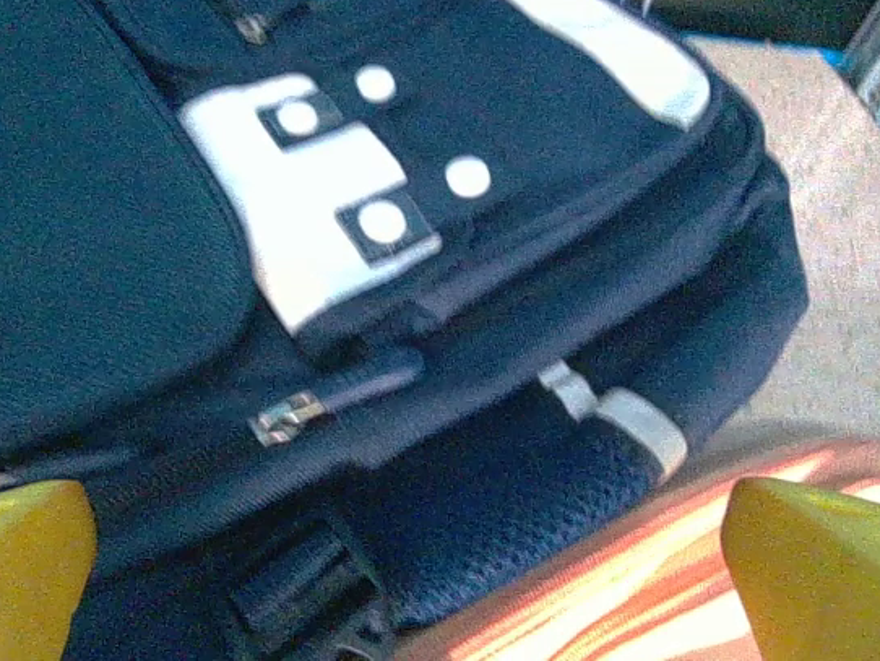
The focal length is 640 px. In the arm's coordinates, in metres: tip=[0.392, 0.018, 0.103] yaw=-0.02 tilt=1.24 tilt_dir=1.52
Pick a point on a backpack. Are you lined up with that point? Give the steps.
Backpack: pixel (309, 229)
Going straight down, the gripper lands at: (378, 620)
Offset right in the image ≈ -0.025 m
Offset up in the image ≈ 0.111 m
Image right, in the arm's axes = (cos(yaw), sin(yaw)) = (cos(-0.02), sin(-0.02)) = (1.000, -0.020)
Image up, in the arm's axes = (-sin(yaw), cos(yaw)) = (0.020, 1.000)
Move = offset right × image right + offset up × image up = -0.025 × (1.000, -0.020) + 0.111 × (0.020, 1.000) = (-0.023, 0.112) m
Goal = tip + move = (0.392, 0.018) + (-0.023, 0.112) = (0.369, 0.130) m
Length of the move = √((-0.023)² + 0.112²) = 0.114 m
Lined up (within 0.02 m)? 0.114 ≥ 0.02, so no
